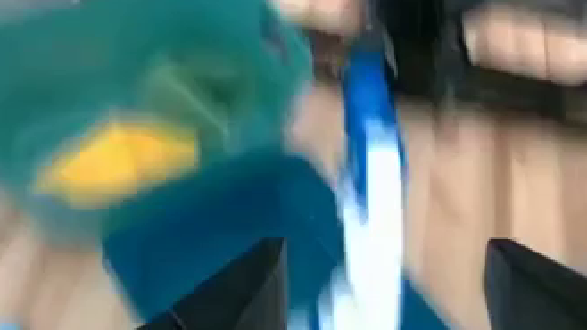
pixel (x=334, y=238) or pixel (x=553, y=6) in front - Pixel (x=334, y=238).
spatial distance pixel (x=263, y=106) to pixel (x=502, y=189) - 258 mm.
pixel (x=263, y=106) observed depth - 597 mm.
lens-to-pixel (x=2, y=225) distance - 515 mm.
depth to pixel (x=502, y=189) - 571 mm.
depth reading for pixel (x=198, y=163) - 477 mm.
